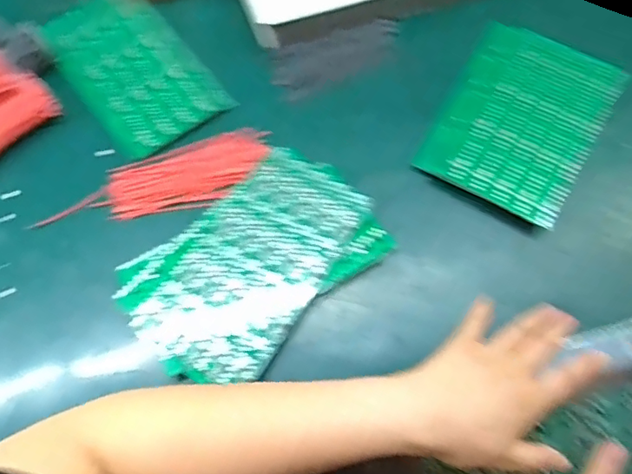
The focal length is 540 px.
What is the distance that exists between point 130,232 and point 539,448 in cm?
35.2

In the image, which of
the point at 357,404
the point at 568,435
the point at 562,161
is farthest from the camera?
the point at 562,161

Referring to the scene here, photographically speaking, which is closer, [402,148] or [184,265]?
[184,265]

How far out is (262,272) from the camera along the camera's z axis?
42.6 centimetres

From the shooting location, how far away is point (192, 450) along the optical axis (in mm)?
303

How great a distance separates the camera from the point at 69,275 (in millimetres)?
438

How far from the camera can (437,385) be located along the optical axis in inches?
14.38

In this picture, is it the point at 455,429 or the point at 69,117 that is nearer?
the point at 455,429

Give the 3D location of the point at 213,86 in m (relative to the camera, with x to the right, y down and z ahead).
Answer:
(-0.097, -0.142, 0.513)

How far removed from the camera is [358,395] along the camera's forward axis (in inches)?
13.99

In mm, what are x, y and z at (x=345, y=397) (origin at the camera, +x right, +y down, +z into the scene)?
(19, 105, 353)

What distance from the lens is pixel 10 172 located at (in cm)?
47.6

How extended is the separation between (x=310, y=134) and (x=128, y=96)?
0.569ft

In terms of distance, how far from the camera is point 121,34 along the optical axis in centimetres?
53.1

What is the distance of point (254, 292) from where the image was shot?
1.378 ft

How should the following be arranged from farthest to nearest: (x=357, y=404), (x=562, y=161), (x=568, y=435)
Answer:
(x=562, y=161) > (x=568, y=435) > (x=357, y=404)

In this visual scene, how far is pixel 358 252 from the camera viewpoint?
1.434 ft

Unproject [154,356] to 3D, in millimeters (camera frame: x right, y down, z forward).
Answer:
(-121, 89, 403)

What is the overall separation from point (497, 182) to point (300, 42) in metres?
0.23

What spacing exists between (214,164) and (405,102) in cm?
18.5

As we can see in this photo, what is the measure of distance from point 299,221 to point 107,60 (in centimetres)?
25.6

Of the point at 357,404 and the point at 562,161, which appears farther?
the point at 562,161

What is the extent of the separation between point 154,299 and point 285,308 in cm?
10.1
